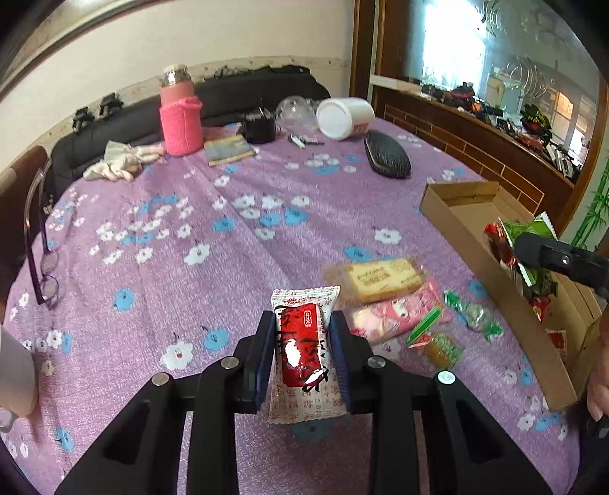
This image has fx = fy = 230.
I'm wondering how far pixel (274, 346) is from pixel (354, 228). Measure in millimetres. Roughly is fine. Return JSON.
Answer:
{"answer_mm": 163}
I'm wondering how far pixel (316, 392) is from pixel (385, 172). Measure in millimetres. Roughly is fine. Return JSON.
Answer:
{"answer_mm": 310}
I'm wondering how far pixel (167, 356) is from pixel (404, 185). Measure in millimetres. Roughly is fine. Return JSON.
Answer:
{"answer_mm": 346}
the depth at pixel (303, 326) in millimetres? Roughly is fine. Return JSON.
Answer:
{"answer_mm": 111}
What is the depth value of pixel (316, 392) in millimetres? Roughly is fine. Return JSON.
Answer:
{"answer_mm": 95}
